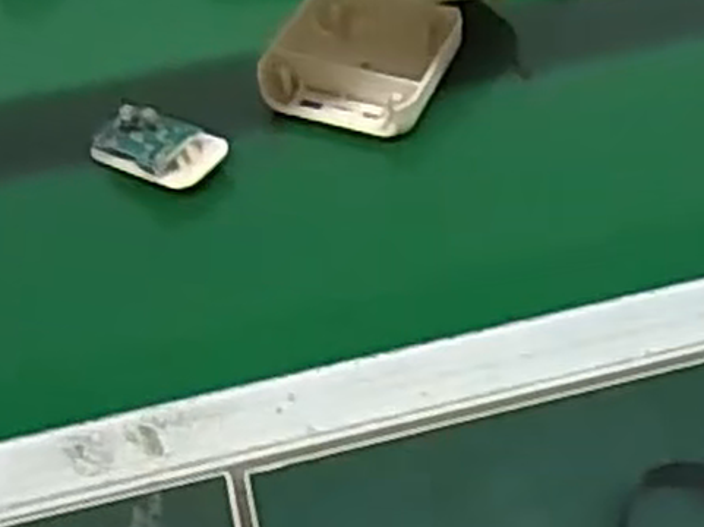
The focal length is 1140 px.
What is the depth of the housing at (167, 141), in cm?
59.5
